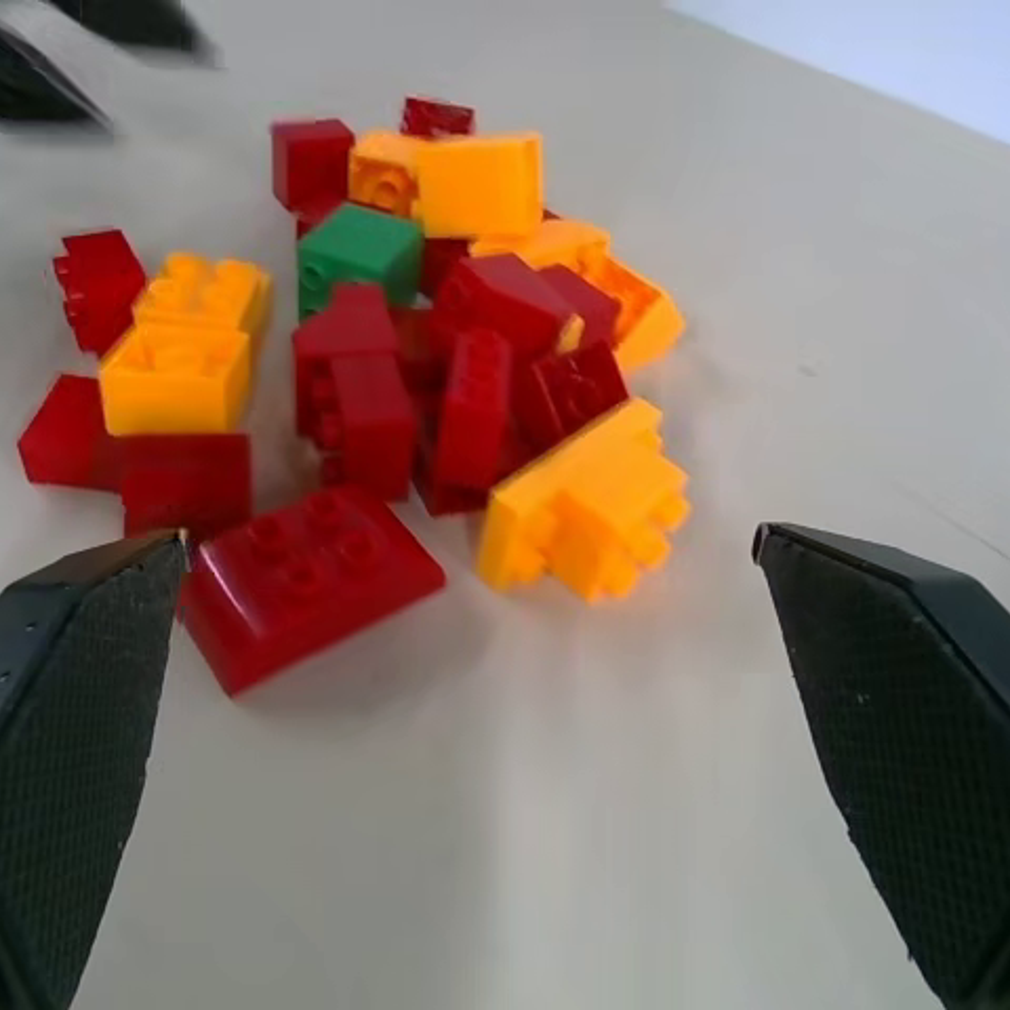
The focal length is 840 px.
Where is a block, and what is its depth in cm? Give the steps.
Location: (289, 583)
Endpoints: (190, 633), (402, 526)
Size in the image = √((402 - 190)² + (633 - 526)²) = 237 px
Real size ≈ 5.6 cm
Distance = focal length × real size / size in the image = 840 × 5.6 / 237 = 19.8 cm
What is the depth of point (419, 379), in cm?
24.8
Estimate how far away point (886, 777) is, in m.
0.075
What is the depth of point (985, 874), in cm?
6.3
